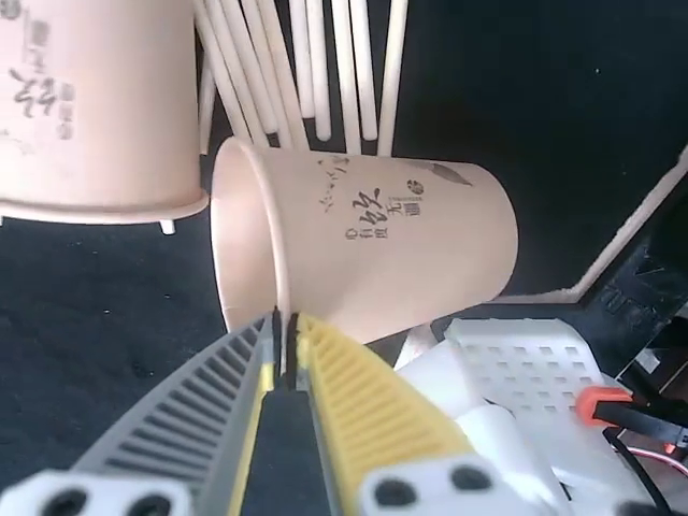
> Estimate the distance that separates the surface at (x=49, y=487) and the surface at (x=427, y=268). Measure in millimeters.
124mm
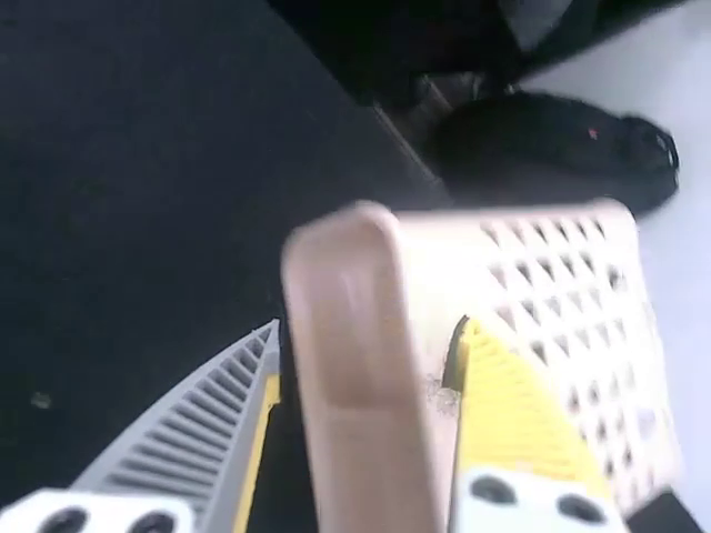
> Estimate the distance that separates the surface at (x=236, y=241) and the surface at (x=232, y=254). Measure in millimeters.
6mm
